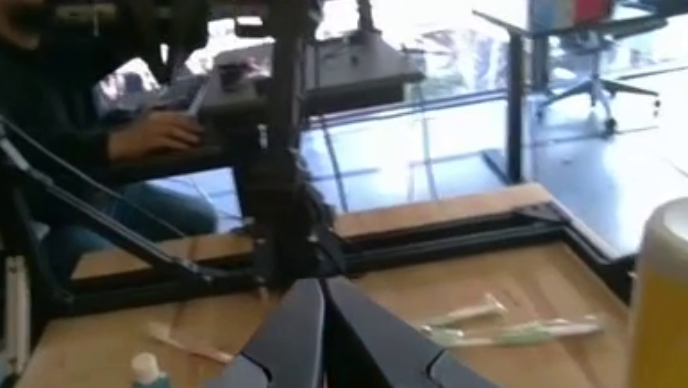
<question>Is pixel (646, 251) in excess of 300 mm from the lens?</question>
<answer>Yes.</answer>
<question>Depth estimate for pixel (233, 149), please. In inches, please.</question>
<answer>Around 44.4 in.</answer>
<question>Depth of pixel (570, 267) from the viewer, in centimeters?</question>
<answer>Around 76.6 cm.</answer>
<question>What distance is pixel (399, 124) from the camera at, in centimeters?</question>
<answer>Around 371.4 cm.</answer>
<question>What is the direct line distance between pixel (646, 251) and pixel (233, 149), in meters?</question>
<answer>Around 0.820 m.</answer>
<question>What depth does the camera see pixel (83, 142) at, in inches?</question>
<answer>Around 43.8 in.</answer>
